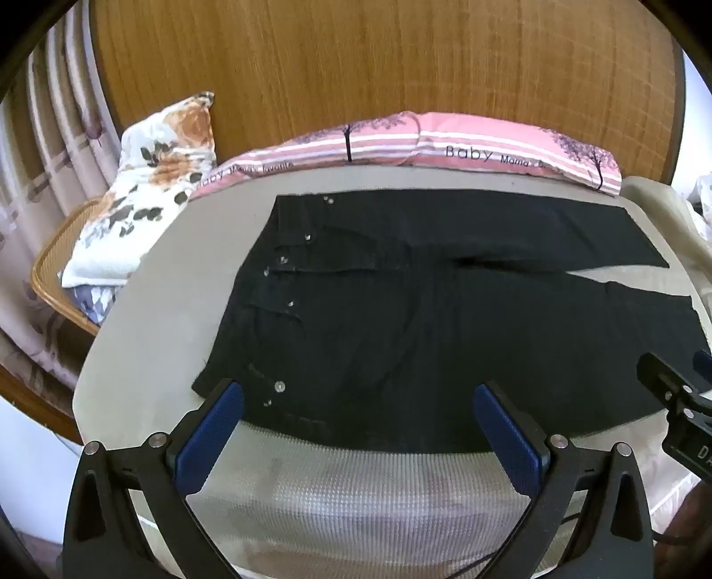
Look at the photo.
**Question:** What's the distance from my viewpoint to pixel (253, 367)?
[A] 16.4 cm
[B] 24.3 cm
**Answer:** B

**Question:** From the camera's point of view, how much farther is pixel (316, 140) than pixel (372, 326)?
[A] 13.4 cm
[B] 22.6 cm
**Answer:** B

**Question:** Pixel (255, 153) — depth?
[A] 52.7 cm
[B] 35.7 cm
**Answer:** A

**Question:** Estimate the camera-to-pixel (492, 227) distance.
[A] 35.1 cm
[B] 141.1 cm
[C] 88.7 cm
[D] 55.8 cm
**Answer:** A

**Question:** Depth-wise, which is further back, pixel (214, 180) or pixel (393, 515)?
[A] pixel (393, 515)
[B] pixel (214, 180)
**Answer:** B

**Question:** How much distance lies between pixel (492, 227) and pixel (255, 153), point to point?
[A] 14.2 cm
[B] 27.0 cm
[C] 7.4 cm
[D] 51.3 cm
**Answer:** D

